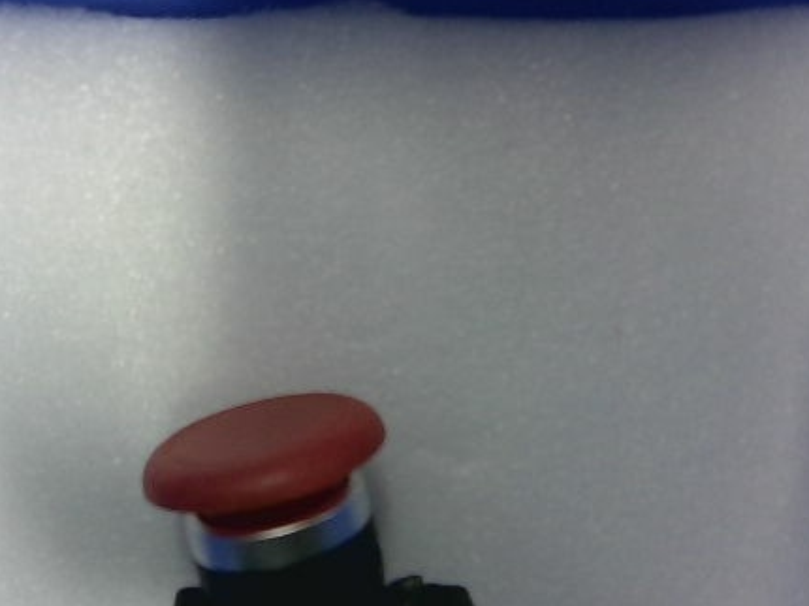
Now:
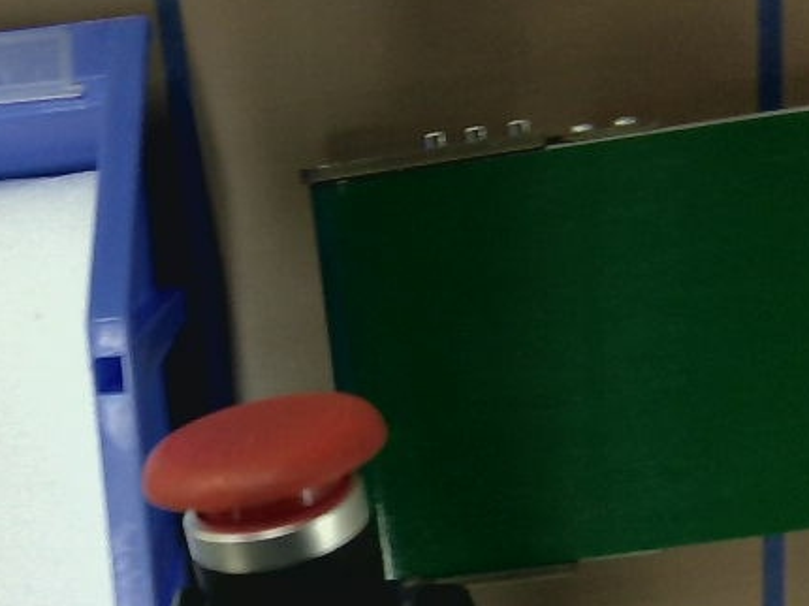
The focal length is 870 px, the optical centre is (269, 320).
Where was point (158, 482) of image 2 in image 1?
moved
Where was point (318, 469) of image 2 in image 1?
moved
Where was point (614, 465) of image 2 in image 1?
out of view
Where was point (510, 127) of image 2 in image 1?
out of view
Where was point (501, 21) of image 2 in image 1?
out of view
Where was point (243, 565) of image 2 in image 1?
moved
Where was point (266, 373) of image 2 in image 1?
out of view
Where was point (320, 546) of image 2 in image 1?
moved
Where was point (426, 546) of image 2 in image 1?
out of view
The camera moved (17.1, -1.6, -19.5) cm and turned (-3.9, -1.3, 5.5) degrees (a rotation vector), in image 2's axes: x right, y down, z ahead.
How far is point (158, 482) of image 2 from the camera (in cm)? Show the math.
Same point in image 1: it moved, so can't triangulate
Depth by eye: about 15.3 cm
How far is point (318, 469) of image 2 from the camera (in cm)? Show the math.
Same point in image 1: it moved, so can't triangulate
Depth by eye: about 14.6 cm
